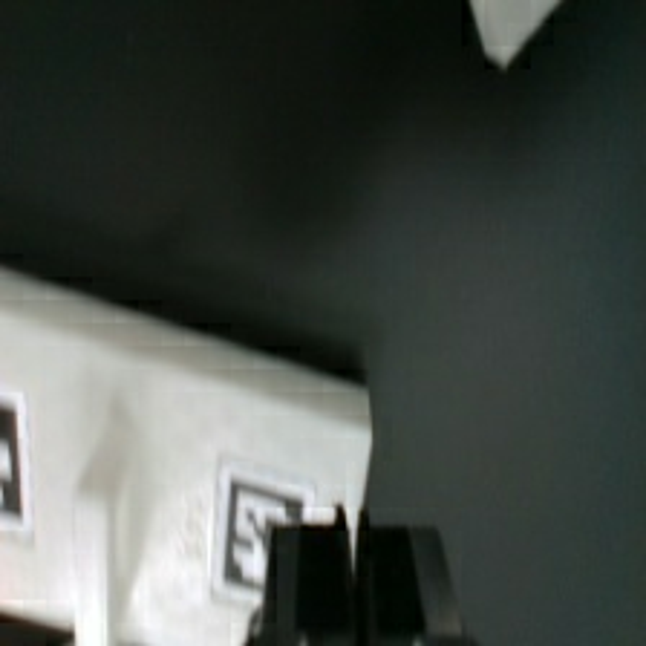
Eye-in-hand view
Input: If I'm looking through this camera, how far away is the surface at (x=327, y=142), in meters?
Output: About 0.118 meters.
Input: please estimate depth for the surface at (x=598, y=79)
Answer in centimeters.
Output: About 11.3 centimeters.
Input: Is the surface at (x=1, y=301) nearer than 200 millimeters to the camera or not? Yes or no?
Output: Yes.
